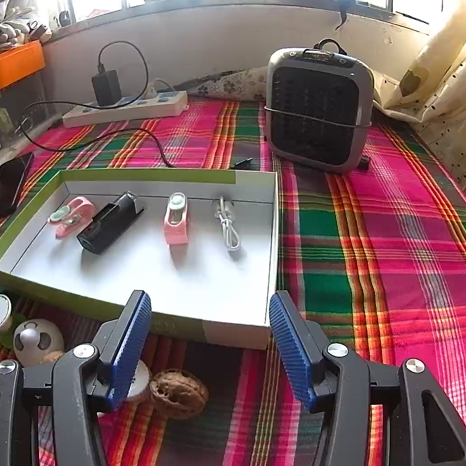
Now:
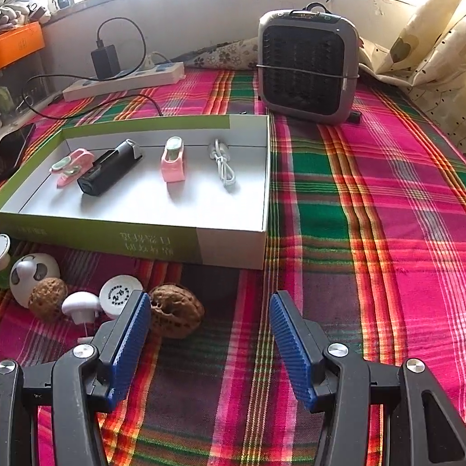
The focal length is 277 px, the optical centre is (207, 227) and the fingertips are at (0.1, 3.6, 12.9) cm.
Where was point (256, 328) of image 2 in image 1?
[257, 407]
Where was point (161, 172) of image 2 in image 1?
[164, 234]
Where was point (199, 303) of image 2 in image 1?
[204, 388]
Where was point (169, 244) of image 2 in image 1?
[173, 327]
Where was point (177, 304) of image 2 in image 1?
[183, 395]
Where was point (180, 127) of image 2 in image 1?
[184, 179]
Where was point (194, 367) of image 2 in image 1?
[198, 443]
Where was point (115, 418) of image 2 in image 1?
out of view
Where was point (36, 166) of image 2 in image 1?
[35, 212]
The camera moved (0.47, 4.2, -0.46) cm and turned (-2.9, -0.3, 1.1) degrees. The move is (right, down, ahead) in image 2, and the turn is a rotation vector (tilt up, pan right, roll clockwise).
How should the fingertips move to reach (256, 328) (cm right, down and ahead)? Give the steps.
Match in image 1: (257, 407)
Lens distortion: too large to triangulate
Estimated depth: about 14.4 cm
Right of the camera: about 2.7 cm
Down from the camera: about 5.6 cm
Offset = (right, down, depth) - fingertips = (2.7, 5.6, 14.4) - (0.1, 3.6, 12.9) = (2.6, 2.0, 1.5) cm
If I closed now, would that point be between the fingertips? no
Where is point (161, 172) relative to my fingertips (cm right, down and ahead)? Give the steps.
Match in image 1: (164, 234)
Lens distortion: small
Corrected for the turn = (164, 234) rotated by (2.9, 0.3, -1.1) degrees = (165, 221)
Disparity in y = 221 - 172 = 49 px
Pixels from centre = 221 - 227 = -6 px
Depth = (focal length * move down - pixels from centre * move ahead) / disparity = (277 * 4.2 - (-6) * (-0.46)) / 49 = (1163.4 - 2.76) / 49 = 1160.64 / 49 = 23.7 cm
Right of the camera = (x - centre x) * depth / focal length = (161 - 207) * 23.7 / 277 = -3.9 cm
Down from the camera = (y - centre y) * depth / focal length = (172 - 227) * 23.7 / 277 = -4.7 cm
Offset = (right, down, depth) - fingertips = (-3.9, -4.7, 23.7) - (0.1, 3.6, 12.9) = (-4.0, -8.3, 10.8) cm
If I closed now, would that point be between the fingertips? no
